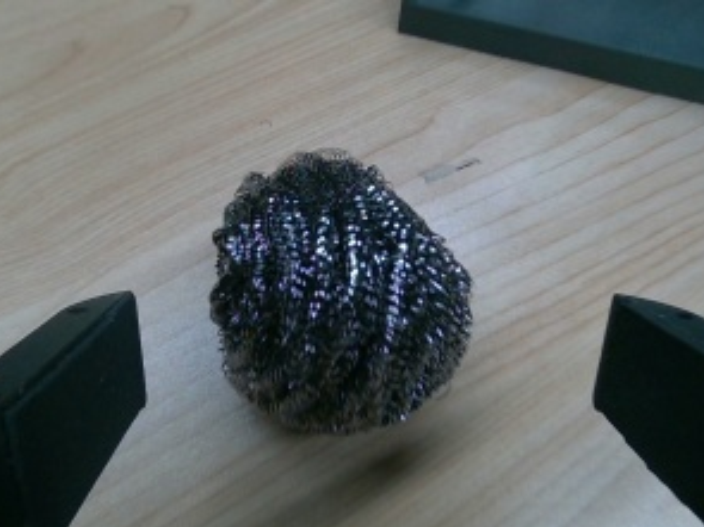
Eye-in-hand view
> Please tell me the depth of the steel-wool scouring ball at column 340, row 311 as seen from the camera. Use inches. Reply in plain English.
In camera coordinates, the steel-wool scouring ball at column 340, row 311 has a depth of 3.8 in.
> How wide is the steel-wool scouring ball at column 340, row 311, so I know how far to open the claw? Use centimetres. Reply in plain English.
Edge to edge, the steel-wool scouring ball at column 340, row 311 spans 5.8 cm.
